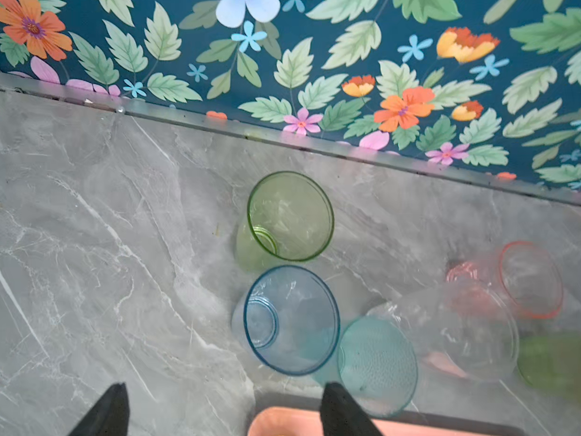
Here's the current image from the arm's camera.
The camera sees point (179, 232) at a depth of 395 mm.
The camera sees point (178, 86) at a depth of 432 mm.
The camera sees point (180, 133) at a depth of 439 mm.
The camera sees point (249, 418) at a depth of 358 mm.
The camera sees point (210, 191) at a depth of 428 mm.
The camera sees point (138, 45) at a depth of 372 mm.
